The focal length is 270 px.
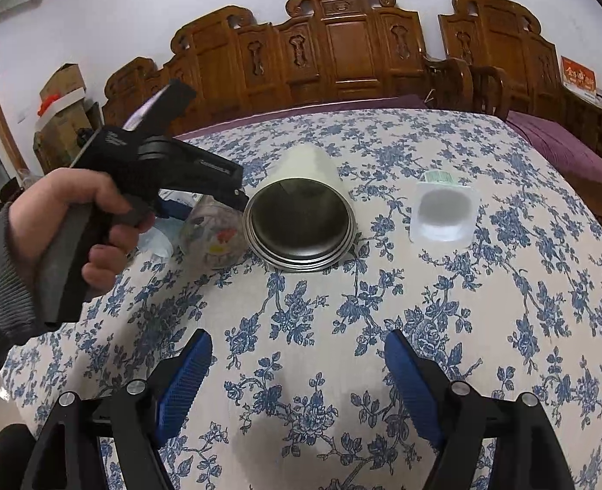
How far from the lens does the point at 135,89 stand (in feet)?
4.233

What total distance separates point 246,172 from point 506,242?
38.9 cm

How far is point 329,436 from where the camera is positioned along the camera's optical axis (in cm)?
13.4

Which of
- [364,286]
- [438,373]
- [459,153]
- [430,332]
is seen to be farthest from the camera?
[459,153]

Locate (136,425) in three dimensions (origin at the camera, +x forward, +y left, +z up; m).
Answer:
(0.049, 0.045, -0.048)

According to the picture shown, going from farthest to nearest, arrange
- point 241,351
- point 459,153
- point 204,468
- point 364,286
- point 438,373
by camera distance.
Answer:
point 459,153, point 364,286, point 241,351, point 204,468, point 438,373

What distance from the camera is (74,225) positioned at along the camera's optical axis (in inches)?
5.01

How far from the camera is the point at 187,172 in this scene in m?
0.174

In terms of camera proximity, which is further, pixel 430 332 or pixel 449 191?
pixel 449 191

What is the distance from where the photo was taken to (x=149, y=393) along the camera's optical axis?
63 millimetres

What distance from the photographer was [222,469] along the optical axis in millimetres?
123

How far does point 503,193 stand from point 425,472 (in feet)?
1.069

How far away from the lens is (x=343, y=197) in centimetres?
18.9

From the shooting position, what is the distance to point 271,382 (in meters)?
0.170

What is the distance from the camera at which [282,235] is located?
0.802ft

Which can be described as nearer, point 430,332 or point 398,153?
point 430,332

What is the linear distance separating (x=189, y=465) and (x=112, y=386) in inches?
4.61

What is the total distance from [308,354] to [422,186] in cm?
16.5

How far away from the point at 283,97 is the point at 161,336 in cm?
126.3

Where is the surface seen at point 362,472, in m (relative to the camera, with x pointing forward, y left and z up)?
(0.111, -0.038, -0.134)

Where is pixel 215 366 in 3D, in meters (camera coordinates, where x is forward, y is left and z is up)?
(0.186, 0.068, -0.094)

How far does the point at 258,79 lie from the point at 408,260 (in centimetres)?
130.3

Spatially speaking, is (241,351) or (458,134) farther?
(458,134)
